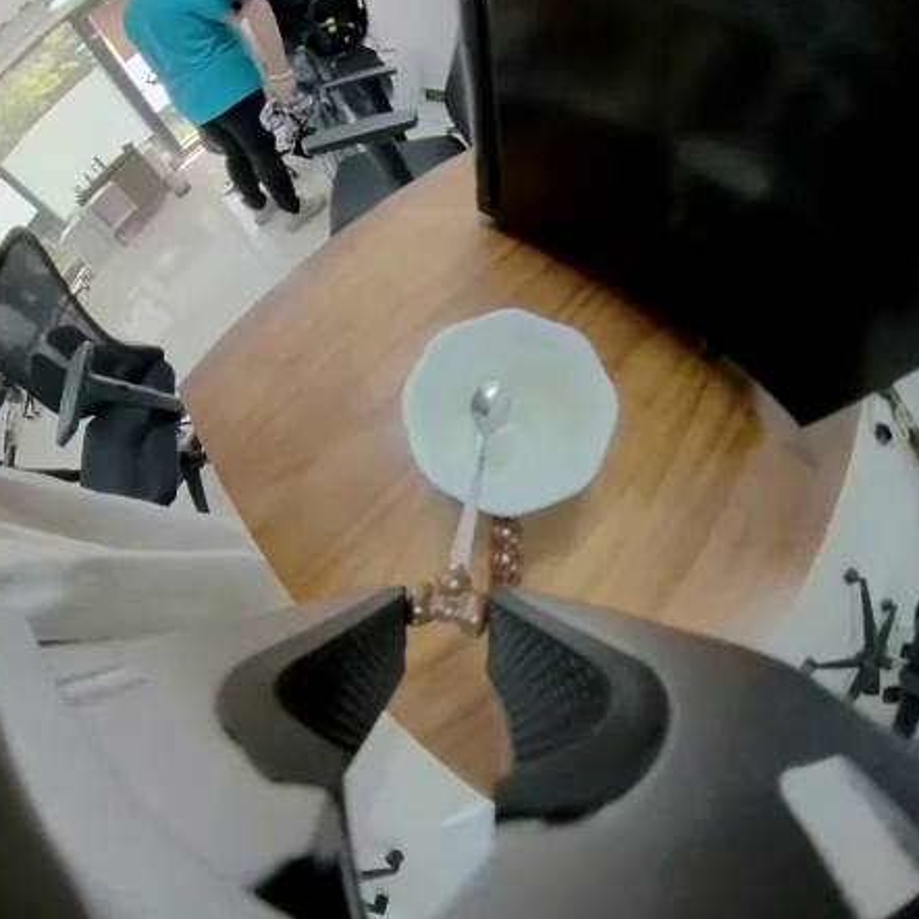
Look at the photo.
[request] Verify: width of the white cup > 4 cm?
[reply] yes
[request] For the log: distance between the spoon seen at (481,468) and the white cup seen at (564,406)? Answer in centimetres. Number only.
[reply] 5.0
